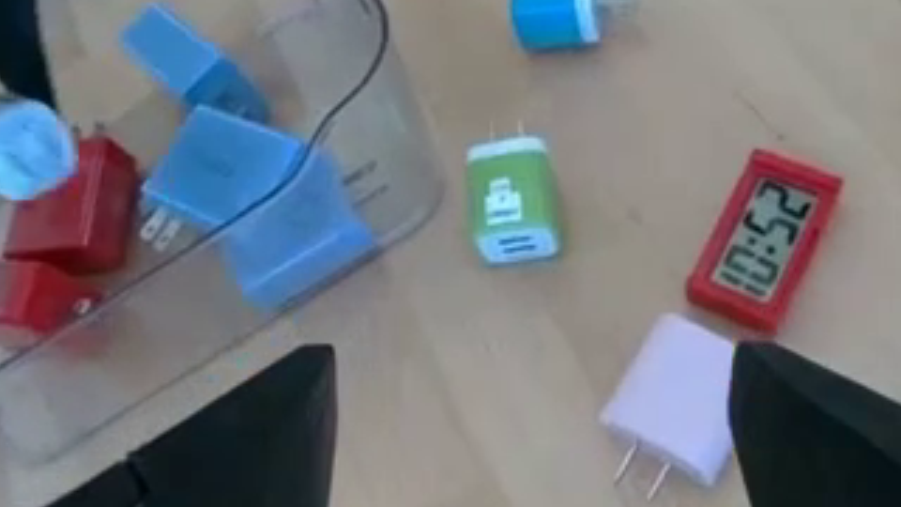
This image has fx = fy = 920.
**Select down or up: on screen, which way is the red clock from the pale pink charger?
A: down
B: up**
B: up

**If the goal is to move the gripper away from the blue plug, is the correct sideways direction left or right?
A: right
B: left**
B: left

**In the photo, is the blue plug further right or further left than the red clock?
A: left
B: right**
A: left

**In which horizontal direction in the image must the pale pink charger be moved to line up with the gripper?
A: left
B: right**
A: left

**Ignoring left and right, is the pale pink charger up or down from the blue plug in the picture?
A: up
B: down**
B: down

